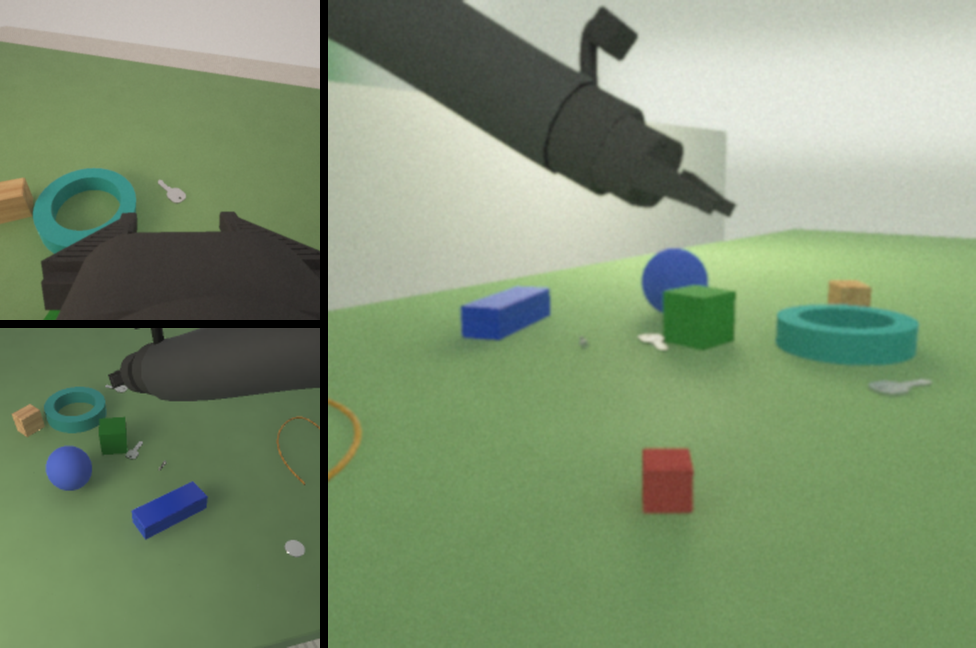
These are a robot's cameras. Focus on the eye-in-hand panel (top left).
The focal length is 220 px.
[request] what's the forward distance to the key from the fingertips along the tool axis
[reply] approximately 6.2 inches
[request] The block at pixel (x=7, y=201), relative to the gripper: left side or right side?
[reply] left
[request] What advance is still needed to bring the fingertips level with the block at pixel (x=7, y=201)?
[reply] approximately 3.6 inches
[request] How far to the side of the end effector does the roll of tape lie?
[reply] 4.8 inches left
